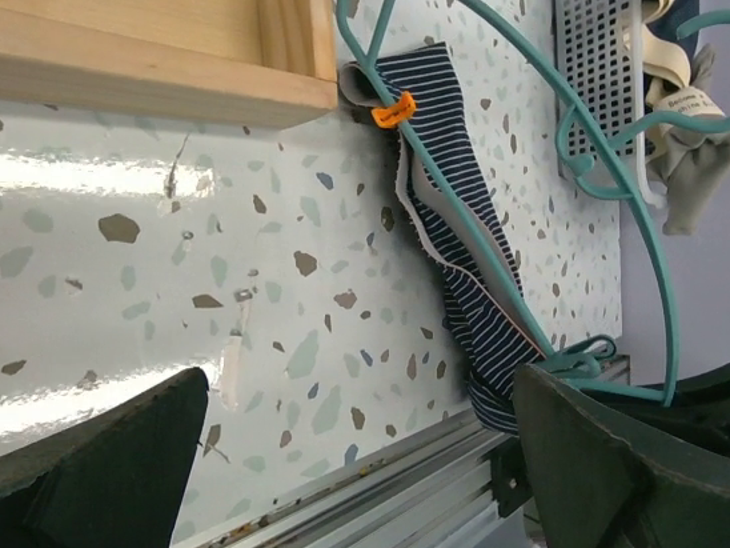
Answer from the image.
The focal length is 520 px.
Prompt: What's the length of the vector from the spot at pixel column 554, row 58 to the spot at pixel column 458, row 279? In centimeters, please. Answer in a sentence.
Response: The 3D distance between the spot at pixel column 554, row 58 and the spot at pixel column 458, row 279 comes to 38.1 centimeters.

Prompt: Estimate how far from the lens the spot at pixel column 530, row 128 is. In centimeters, please. Answer in a sentence.
Response: The spot at pixel column 530, row 128 lies at roughly 56.1 centimeters from the camera.

Prompt: Say the depth of the spot at pixel column 625, row 412. In centimeters, please. Answer in a sentence.
Response: The spot at pixel column 625, row 412 appears at a camera distance of 31.3 centimeters.

